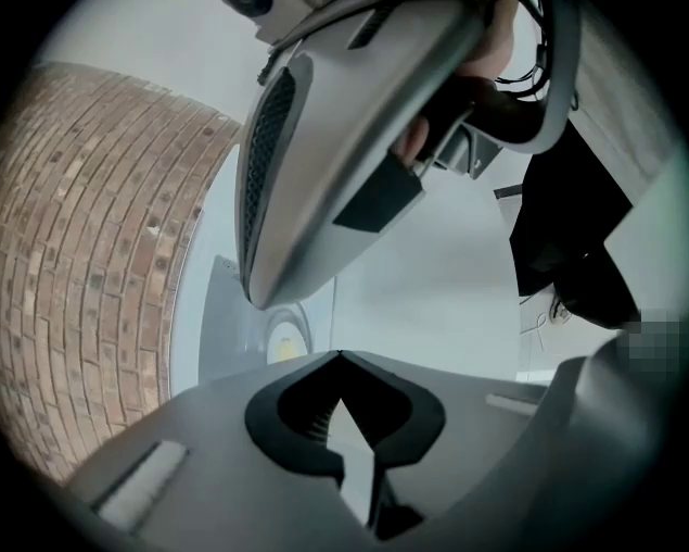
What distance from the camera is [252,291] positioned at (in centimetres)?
7.6

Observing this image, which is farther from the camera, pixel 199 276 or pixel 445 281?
pixel 445 281

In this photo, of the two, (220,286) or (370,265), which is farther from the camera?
(370,265)

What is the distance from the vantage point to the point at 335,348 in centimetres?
28.1

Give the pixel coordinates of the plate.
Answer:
(284, 336)

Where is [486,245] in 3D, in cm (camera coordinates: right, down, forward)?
(18.7, -4.0, 17.4)

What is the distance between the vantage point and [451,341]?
17.8 centimetres

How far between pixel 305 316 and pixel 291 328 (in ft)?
0.124

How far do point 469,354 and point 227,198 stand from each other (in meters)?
0.353

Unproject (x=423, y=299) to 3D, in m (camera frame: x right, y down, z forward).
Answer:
(0.110, 0.033, 0.214)

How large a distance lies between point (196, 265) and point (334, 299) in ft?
0.734

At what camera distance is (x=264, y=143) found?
66 millimetres

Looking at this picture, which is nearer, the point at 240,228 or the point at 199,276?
the point at 240,228

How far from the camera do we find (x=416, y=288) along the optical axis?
0.734 ft

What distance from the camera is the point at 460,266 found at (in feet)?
0.628

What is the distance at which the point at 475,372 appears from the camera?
15.1 centimetres

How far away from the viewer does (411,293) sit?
22.6 cm

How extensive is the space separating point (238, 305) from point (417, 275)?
0.261 m
